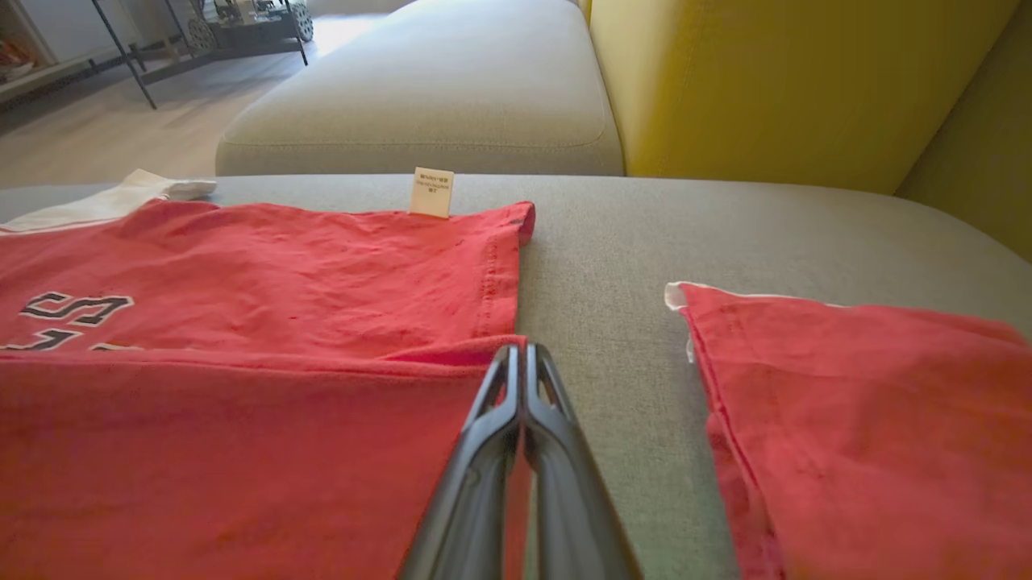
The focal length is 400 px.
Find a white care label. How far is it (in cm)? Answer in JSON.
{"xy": [431, 186], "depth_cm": 26.6}
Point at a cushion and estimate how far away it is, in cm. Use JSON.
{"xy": [463, 89], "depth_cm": 55.0}
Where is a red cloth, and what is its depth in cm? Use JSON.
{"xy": [868, 428], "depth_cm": 11.6}
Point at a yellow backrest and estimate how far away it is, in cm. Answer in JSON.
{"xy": [790, 91], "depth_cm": 39.2}
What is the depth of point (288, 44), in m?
2.09
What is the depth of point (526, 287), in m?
0.22
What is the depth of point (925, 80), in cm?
36.4
